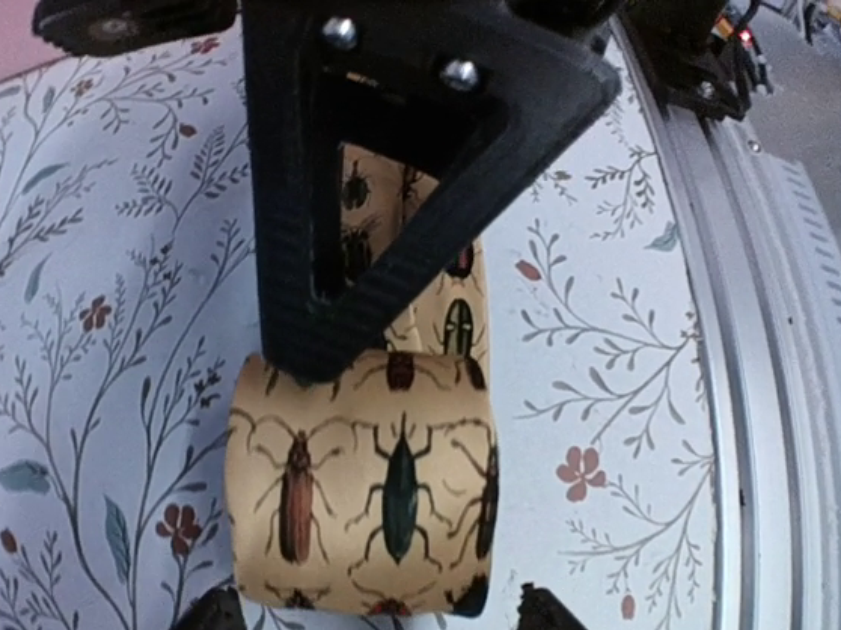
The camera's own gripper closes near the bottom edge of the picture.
Measure the sideways offset of the pink divided tray at (0, 45) from the jaws. (in cm) No need to be exact.
Answer: Left by 23 cm
What about the small roll at (362, 478), within 1 cm of the jaw tips?
Answer: Nope
Tell me how much farther the gripper must advance to line up with the pink divided tray at (0, 45). (in cm) No need to be exact.
Answer: 21 cm
How big a vertical shift, in the end effector's frame, aims the gripper at the pink divided tray at (0, 45)? (in cm) No need to be exact.
Answer: Up by 16 cm
